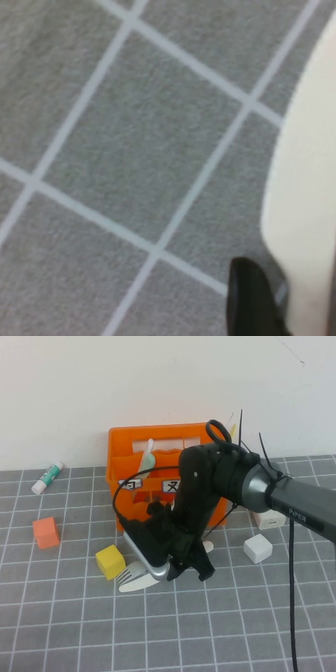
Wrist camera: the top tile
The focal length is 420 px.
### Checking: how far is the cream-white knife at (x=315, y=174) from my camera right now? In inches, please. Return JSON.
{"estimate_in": 4.8}

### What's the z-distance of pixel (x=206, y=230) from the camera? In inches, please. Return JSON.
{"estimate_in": 4.7}

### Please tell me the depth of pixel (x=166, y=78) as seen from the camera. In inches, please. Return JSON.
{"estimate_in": 4.4}

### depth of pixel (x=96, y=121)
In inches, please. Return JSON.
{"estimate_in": 4.4}

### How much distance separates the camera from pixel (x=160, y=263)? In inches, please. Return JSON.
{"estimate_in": 4.7}

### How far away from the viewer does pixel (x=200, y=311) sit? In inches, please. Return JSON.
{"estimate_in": 4.8}

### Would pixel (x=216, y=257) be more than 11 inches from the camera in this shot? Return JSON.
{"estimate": false}

